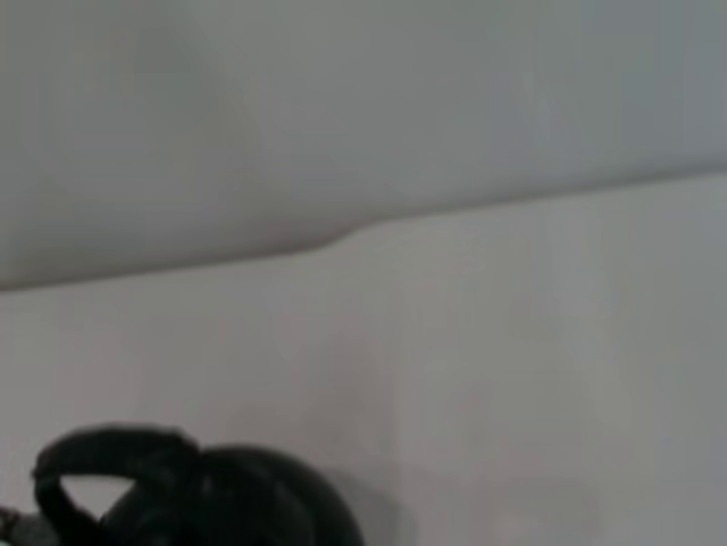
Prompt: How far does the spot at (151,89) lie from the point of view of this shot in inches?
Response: By my estimate, the spot at (151,89) is 18.9 inches from the camera.

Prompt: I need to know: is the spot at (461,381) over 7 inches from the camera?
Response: yep

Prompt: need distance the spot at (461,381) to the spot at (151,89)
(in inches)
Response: A string stretched from the spot at (461,381) to the spot at (151,89) would measure 11.4 inches.

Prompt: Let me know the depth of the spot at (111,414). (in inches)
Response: From the viewpoint of this photo, the spot at (111,414) is 18.4 inches away.

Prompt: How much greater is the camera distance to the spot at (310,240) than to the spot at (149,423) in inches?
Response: Depth-wise, the spot at (310,240) exceeds the spot at (149,423) by 5.0 inches.

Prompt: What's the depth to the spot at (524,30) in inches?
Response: From the viewpoint of this photo, the spot at (524,30) is 16.8 inches away.

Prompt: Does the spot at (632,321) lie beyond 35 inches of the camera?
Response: nope

